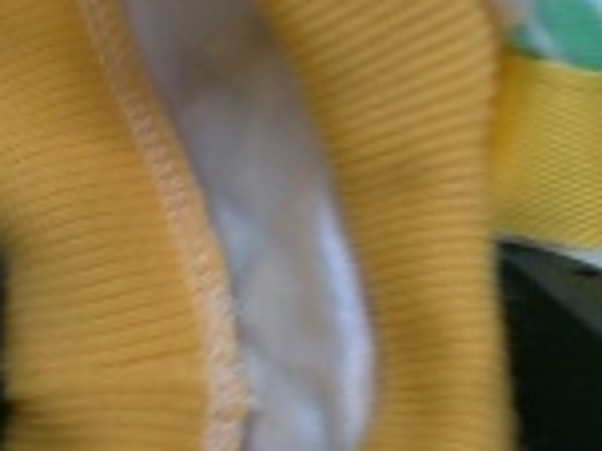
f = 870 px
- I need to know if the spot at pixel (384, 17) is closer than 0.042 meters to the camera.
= no
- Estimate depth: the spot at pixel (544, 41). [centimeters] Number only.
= 10.3
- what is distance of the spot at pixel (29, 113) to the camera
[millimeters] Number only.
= 85
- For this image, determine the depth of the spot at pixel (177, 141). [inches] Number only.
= 3.5
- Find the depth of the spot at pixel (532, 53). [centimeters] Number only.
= 10.3
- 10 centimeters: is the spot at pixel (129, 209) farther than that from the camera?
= no
